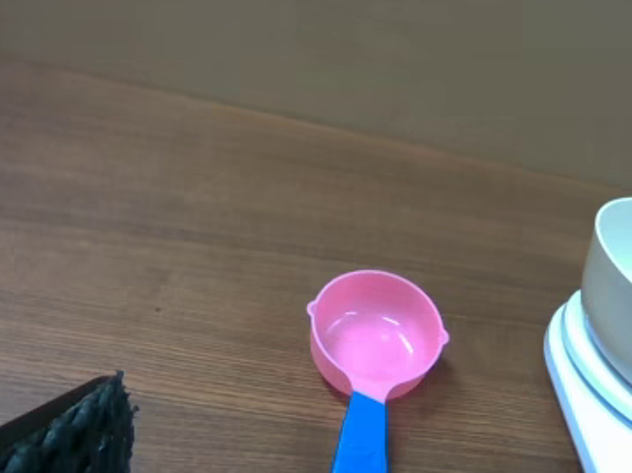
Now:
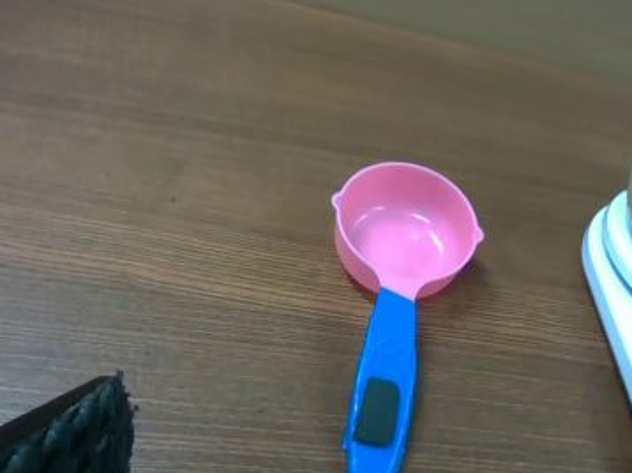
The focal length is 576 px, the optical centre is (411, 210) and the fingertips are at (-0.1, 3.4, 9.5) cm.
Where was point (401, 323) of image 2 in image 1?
[372, 426]
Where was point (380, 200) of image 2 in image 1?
[352, 305]
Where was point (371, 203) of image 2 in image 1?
[344, 309]
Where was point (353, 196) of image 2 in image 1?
[327, 303]
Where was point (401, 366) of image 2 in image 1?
[373, 468]
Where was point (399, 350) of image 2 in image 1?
[371, 452]
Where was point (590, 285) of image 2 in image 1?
[552, 380]
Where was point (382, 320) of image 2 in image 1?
[354, 423]
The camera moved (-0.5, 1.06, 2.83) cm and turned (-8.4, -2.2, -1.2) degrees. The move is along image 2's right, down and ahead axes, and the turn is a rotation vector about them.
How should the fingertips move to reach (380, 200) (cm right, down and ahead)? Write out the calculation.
Same point in image 1: (352, 305)
Lens distortion: small
Without the rotation = (352, 305) rotated by (8.4, 2.2, 1.2) degrees = (374, 219)
Disparity in y = 219 - 200 = 19 px
Pixels from centre = 219 - 210 = 9 px
Depth = (focal length · move down - pixels from centre · move ahead) / disparity = (576 · 1.06 - 9 · 2.83) / 19 = (610.56 - 25.47) / 19 = 585.09 / 19 = 30.8 cm
Right of the camera = (x - centre x) · depth / focal length = (380 - 411) · 30.8 / 576 = -1.7 cm
Down from the camera = (y - centre y) · depth / focal length = (200 - 210) · 30.8 / 576 = -0.5 cm
Offset = (right, down, depth) - fingertips = (-1.7, -0.5, 30.8) - (-0.1, 3.4, 9.5) = (-1.6, -3.9, 21.3) cm
Between the fingers? no
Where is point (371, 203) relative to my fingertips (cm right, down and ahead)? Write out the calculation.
Same point in image 1: (344, 309)
Lens distortion: small
Without the rotation = (344, 309) rotated by (8.4, 2.2, 1.2) degrees = (366, 222)
Disparity in y = 222 - 203 = 19 px
Pixels from centre = 222 - 210 = 12 px
Depth = (focal length · move down - pixels from centre · move ahead) / disparity = (576 · 1.06 - 12 · 2.83) / 19 = (610.56 - 33.96) / 19 = 576.6 / 19 = 30.3 cm
Right of the camera = (x - centre x) · depth / focal length = (371 - 411) · 30.3 / 576 = -2.1 cm
Down from the camera = (y - centre y) · depth / focal length = (203 - 210) · 30.3 / 576 = -0.4 cm
Offset = (right, down, depth) - fingertips = (-2.1, -0.4, 30.3) - (-0.1, 3.4, 9.5) = (-2.0, -3.8, 20.8) cm
Between the fingers? no
